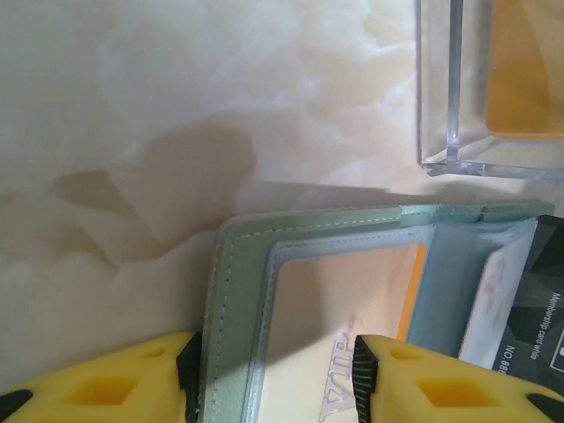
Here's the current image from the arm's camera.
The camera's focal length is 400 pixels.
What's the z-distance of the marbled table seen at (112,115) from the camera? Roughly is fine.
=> Around 0.07 m.
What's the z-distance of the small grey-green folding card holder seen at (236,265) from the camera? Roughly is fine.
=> Around 0.08 m.
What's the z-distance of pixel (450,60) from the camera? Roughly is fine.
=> Around 0.11 m.
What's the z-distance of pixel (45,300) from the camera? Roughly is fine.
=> Around 0.07 m.
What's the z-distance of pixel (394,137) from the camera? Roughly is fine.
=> Around 0.11 m.
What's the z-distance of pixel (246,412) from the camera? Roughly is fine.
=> Around 0.10 m.
